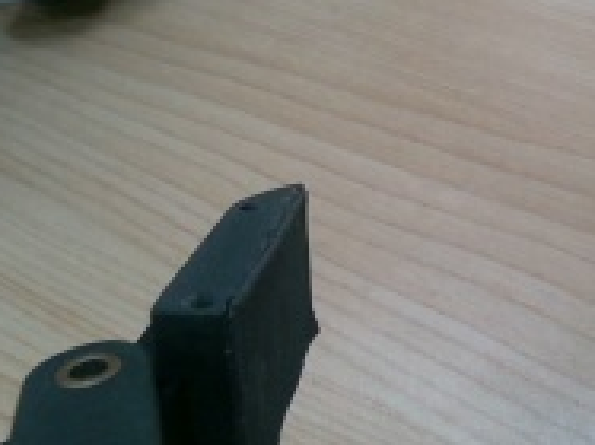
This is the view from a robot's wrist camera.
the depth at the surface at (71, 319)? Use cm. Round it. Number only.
20
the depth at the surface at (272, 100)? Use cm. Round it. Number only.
23
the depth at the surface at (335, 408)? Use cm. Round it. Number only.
15
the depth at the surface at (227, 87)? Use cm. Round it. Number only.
24
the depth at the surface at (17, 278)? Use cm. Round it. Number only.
21
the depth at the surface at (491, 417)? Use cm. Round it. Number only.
14
